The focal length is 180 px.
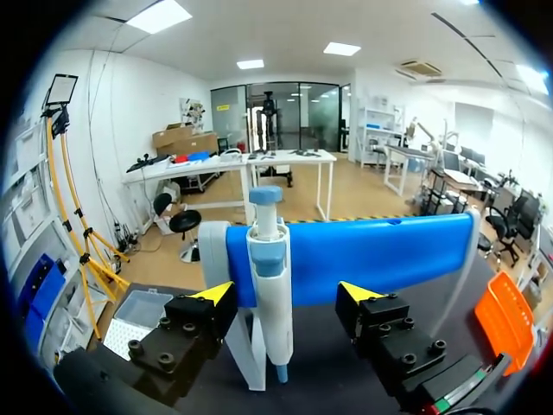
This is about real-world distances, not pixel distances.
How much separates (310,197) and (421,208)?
1708mm

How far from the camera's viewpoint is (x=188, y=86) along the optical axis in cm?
309.7

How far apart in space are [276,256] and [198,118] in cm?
499.1

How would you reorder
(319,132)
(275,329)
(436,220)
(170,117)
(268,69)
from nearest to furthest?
(275,329) → (436,220) → (170,117) → (268,69) → (319,132)

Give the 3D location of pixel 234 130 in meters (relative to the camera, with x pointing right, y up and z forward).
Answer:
(-1.574, 2.662, 5.062)

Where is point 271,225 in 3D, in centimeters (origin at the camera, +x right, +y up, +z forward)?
(-0.8, -0.5, 9.9)

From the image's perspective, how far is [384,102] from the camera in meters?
3.420

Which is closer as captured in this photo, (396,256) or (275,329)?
(275,329)

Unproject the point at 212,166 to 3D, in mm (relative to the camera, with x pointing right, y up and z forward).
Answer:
(-641, 442, 1491)

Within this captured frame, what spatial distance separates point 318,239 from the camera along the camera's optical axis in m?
0.127

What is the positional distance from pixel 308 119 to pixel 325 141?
2.819 ft

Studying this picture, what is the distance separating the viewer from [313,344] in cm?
27.2

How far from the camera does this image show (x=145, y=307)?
0.291 meters

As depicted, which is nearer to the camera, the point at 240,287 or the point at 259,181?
the point at 240,287

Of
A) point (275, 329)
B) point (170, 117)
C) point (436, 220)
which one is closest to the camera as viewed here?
point (275, 329)

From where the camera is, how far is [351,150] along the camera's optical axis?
4.439 m

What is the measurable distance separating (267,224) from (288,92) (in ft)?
19.026

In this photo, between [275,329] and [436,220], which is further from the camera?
[436,220]

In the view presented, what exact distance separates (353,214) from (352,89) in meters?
3.661

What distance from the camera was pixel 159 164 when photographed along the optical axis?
4.907 ft

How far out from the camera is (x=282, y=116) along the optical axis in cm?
493.3

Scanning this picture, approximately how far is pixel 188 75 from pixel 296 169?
11.748ft

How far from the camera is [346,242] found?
5.01 inches
